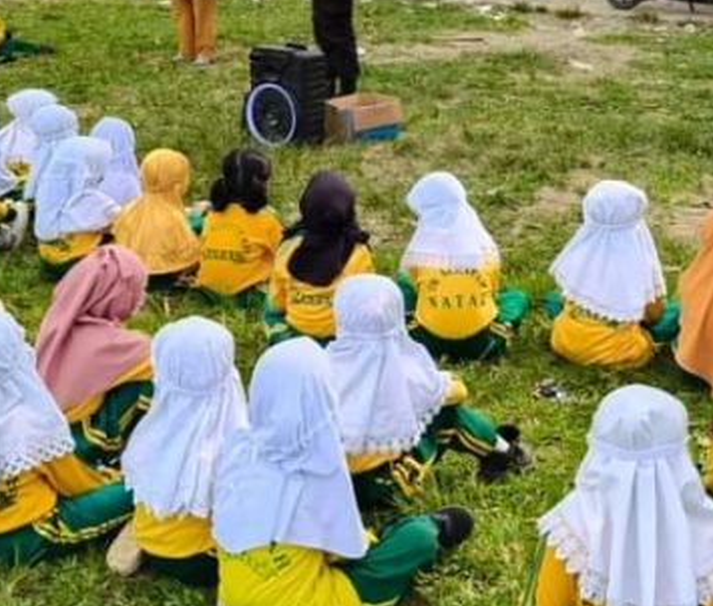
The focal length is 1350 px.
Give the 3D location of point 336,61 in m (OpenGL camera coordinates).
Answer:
(-0.12, 1.46, -8.12)

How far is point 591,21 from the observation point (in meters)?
12.5

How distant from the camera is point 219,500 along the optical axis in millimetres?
3167

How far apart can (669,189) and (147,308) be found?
2840 millimetres

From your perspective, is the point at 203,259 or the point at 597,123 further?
the point at 597,123

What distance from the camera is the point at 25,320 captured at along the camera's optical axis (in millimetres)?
5329

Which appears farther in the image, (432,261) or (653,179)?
(653,179)

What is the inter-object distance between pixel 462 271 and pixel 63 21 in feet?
27.1

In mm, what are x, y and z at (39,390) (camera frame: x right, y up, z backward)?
(-796, -218, -3442)

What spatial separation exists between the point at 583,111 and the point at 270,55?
2186 mm

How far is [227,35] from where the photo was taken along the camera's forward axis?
11.1 metres

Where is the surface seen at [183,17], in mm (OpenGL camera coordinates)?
(-1257, 2085, -9813)

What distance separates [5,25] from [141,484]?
8666 mm

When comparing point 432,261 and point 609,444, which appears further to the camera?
point 432,261

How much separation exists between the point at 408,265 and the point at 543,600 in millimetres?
2135

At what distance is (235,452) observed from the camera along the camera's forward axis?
10.3 feet

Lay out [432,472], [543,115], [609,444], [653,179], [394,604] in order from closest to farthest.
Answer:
[609,444], [394,604], [432,472], [653,179], [543,115]

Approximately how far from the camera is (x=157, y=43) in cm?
1068

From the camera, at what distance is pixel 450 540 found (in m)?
3.50

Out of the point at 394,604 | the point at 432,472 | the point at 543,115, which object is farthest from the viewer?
the point at 543,115

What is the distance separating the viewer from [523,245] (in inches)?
235

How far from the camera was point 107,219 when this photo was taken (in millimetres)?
5598

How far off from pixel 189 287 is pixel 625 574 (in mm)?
3175
